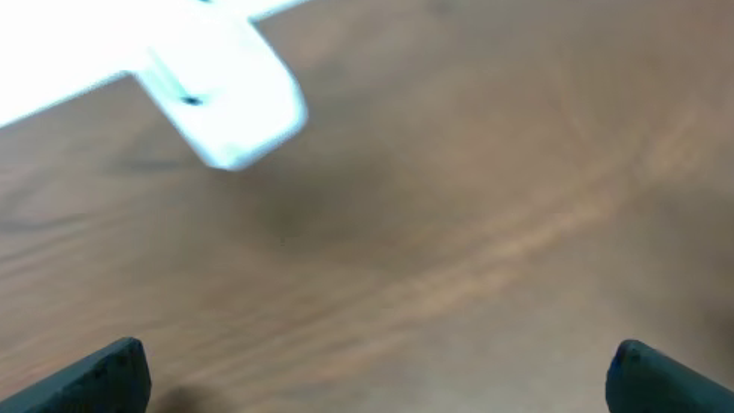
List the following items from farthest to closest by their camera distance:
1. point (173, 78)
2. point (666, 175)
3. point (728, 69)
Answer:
point (728, 69), point (666, 175), point (173, 78)

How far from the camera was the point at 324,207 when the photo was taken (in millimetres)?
407

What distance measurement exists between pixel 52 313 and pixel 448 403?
0.305m

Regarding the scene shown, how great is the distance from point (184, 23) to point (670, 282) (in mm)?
434

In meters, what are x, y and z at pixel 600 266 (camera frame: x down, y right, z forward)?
(0.047, 0.184, 0.380)

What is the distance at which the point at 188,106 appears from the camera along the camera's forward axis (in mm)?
372

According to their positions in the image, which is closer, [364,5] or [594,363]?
[594,363]

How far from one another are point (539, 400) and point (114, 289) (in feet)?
1.081

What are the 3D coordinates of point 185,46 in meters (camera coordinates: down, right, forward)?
(-0.126, -0.143, 0.381)

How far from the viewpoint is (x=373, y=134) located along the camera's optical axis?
0.436 meters

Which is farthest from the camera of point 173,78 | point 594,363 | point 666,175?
point 666,175

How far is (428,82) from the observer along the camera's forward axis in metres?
0.459

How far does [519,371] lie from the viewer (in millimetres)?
349

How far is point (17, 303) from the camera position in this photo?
379 millimetres

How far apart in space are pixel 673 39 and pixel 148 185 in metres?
0.523

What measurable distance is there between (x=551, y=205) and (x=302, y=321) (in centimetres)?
22.4

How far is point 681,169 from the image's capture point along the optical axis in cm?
41.4

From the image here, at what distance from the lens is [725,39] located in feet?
1.561

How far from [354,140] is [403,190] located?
6.5cm

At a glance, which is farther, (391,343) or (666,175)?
(666,175)

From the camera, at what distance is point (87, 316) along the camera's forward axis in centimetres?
37.3

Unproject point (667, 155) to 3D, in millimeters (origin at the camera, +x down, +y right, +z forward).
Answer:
(-45, 265, 420)
